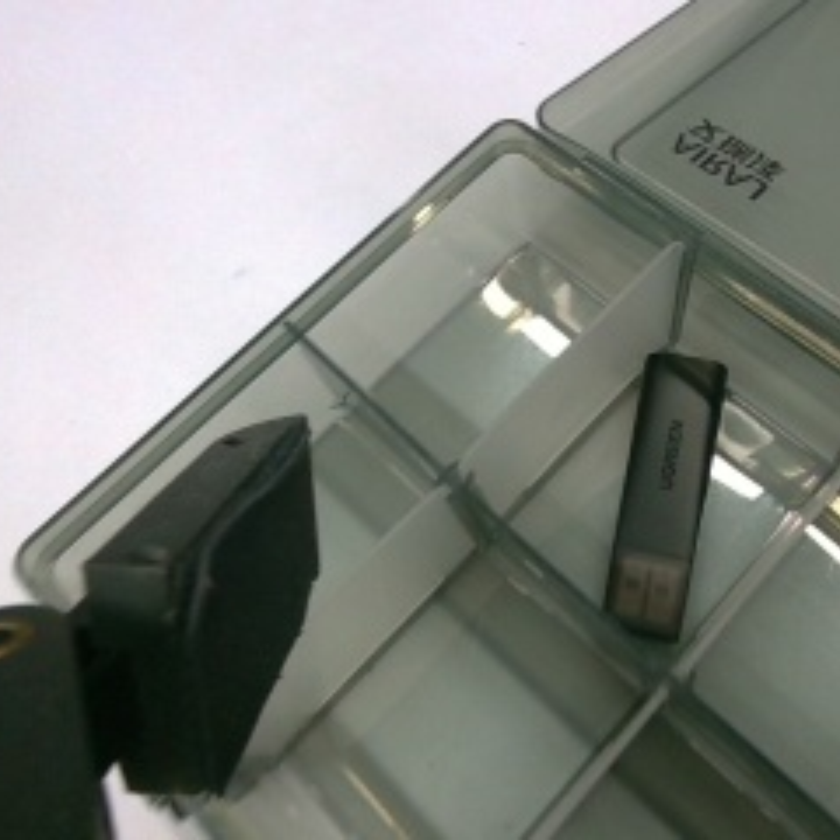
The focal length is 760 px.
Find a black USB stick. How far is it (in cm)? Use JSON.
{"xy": [684, 386], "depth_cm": 16.4}
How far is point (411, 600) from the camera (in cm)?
15.2
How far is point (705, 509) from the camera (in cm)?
16.4
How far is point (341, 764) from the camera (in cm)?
15.1
